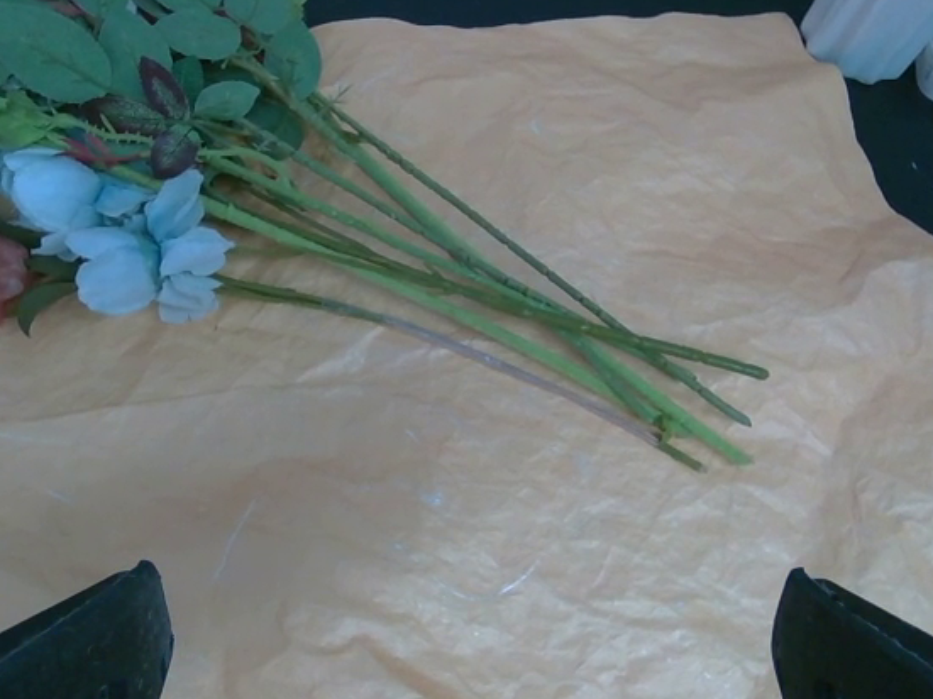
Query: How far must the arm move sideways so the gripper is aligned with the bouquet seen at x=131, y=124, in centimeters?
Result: left by 16.1 centimeters
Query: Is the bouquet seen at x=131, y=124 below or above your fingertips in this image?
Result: above
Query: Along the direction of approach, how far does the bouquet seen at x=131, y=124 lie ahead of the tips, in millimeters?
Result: 252 millimeters
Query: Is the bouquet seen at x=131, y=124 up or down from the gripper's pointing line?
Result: up
